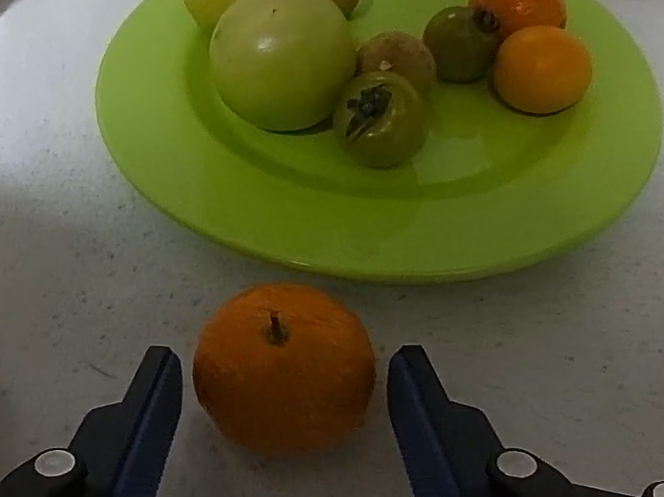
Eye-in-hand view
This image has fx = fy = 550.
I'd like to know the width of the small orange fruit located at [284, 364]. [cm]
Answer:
3.9
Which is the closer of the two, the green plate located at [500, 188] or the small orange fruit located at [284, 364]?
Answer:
small orange fruit
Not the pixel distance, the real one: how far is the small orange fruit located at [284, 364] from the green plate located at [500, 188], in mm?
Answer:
93
